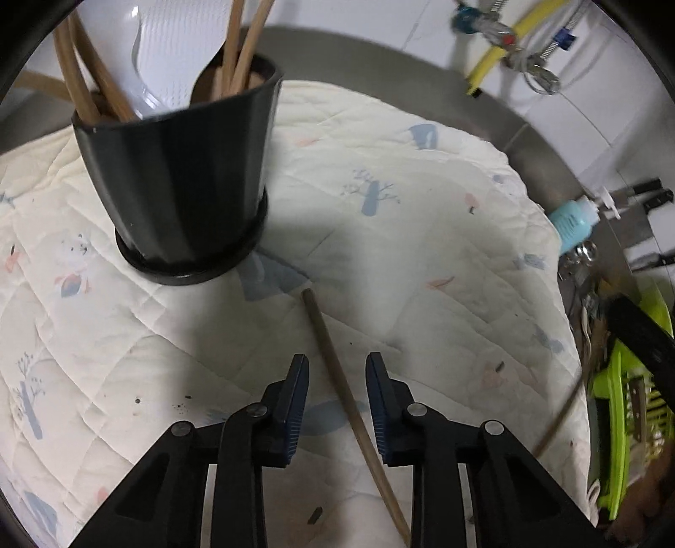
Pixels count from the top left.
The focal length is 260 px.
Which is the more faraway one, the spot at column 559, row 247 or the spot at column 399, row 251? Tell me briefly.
That would be the spot at column 559, row 247.
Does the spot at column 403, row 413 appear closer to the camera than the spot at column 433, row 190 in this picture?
Yes.
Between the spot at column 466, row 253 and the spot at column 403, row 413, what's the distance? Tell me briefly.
Roughly 20.1 cm in a straight line.
